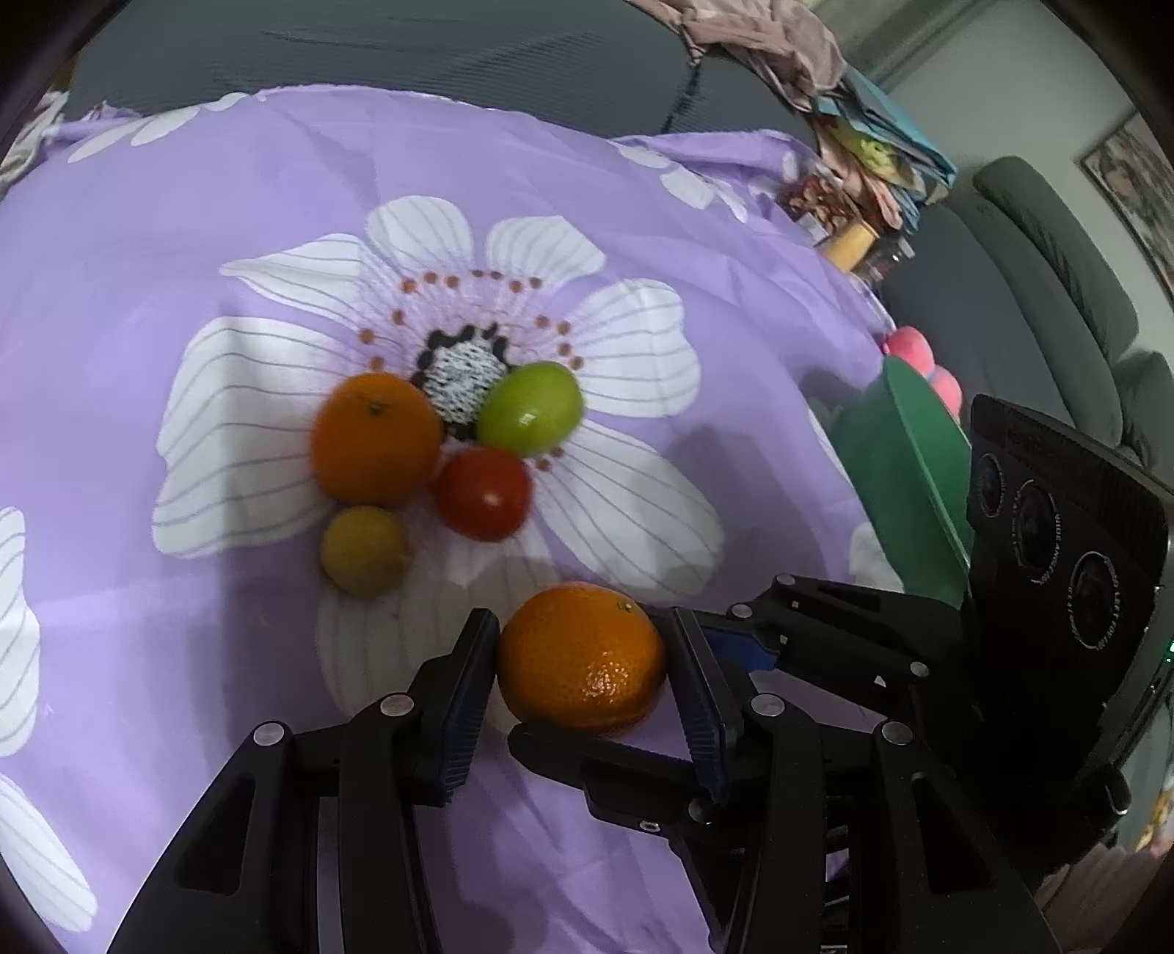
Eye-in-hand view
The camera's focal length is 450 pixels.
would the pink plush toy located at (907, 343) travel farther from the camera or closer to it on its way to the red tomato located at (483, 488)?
closer

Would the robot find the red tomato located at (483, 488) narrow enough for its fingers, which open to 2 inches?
yes

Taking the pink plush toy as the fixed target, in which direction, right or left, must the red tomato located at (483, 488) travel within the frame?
right

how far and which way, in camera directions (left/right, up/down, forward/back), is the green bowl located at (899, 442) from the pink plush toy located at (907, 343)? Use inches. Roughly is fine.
left: 12 inches, down: 8 inches and back: 13 inches

